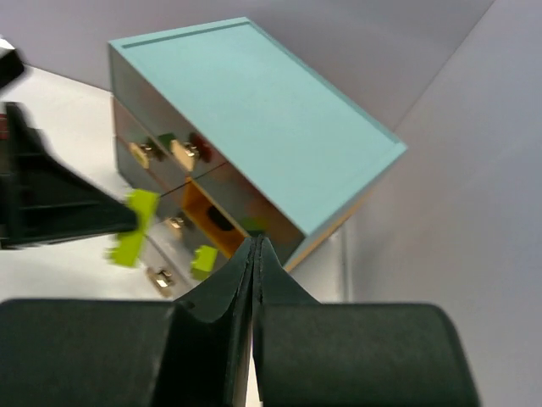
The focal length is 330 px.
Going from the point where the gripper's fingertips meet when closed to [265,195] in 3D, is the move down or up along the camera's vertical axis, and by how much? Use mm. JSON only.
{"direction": "up", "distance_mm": 29}

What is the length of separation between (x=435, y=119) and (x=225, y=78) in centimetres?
34.3

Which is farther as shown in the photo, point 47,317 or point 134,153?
point 134,153

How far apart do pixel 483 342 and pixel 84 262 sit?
0.501 meters

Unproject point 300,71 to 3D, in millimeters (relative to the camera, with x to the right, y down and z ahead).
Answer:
(42, -199, 481)

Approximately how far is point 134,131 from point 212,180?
162mm

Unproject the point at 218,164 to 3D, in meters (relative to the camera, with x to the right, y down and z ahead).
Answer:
(-0.055, -0.047, 0.352)

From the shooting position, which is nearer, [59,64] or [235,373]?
[235,373]

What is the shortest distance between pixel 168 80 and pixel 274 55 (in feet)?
0.589

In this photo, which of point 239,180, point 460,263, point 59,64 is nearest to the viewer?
point 239,180

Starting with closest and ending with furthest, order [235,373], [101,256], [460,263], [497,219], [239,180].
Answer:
[235,373] → [239,180] → [497,219] → [460,263] → [101,256]

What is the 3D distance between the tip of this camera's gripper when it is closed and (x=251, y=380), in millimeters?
87

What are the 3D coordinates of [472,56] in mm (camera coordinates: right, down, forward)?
(299, -226, 488)

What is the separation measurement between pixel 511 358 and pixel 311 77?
16.05 inches

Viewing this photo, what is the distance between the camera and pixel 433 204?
47.8 cm

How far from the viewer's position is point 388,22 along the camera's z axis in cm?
51.6

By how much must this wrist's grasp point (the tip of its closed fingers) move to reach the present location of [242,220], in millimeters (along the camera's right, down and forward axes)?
(-26, -3, 224)

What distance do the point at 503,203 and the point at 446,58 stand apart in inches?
11.92

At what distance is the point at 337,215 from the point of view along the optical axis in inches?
14.88

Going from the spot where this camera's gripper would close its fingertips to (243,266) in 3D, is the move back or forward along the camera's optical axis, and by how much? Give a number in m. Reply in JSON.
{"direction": "back", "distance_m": 0.043}

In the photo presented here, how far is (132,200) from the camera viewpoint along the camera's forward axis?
0.898 feet

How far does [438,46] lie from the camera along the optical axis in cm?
53.3

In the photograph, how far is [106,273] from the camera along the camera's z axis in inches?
18.15

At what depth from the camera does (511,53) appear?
0.417 metres

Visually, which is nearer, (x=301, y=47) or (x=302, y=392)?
(x=302, y=392)

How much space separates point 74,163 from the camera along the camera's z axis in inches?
21.46

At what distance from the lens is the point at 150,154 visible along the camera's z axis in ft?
1.464
